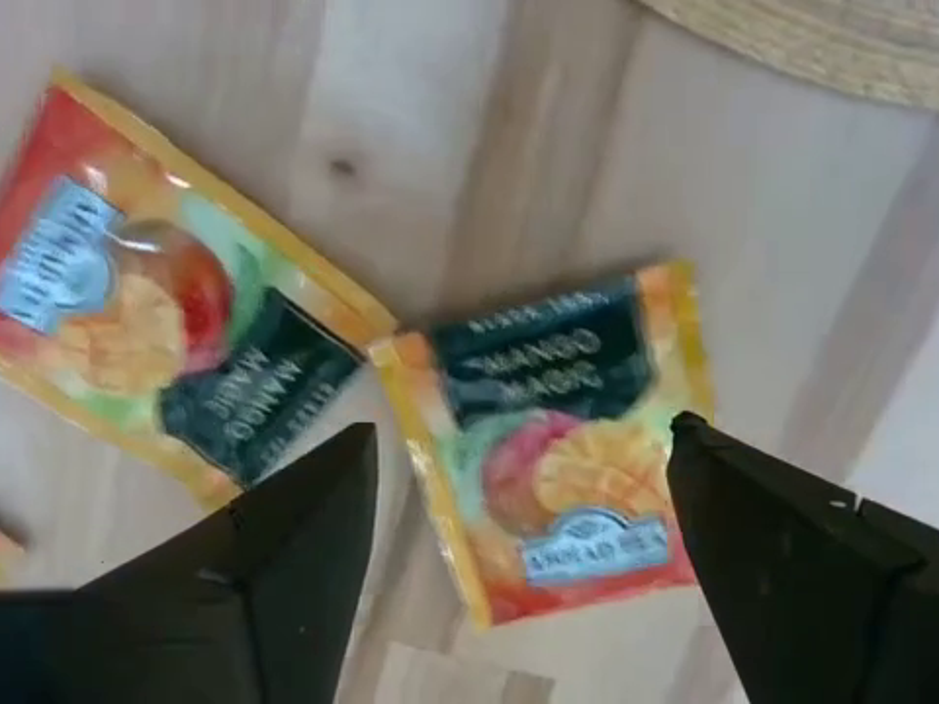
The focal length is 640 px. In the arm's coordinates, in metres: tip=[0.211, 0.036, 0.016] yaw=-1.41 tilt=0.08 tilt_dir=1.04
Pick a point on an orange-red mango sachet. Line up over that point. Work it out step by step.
Orange-red mango sachet: pixel (562, 470)
Going straight down, the gripper lands at: (533, 398)
Gap right in the image ≈ 0.006 m
Gap up in the image ≈ -0.017 m
Image right, in the arm's axes = (cos(yaw), sin(yaw)) = (cos(-1.41), sin(-1.41)) = (0.160, -0.987)
Image up, in the arm's axes = (-sin(yaw), cos(yaw)) = (0.987, 0.160)
Move = gap right × image right + gap up × image up = 0.006 × (0.160, -0.987) + (-0.017) × (0.987, 0.160) = (-0.016, -0.009) m
Target = tip + move = (0.211, 0.036) + (-0.016, -0.009) = (0.195, 0.027) m
Distance to move = √((-0.016)² + (-0.009)²) = 0.018 m
Already lined up (within 0.02 m)? 0.018 < 0.02, so yes
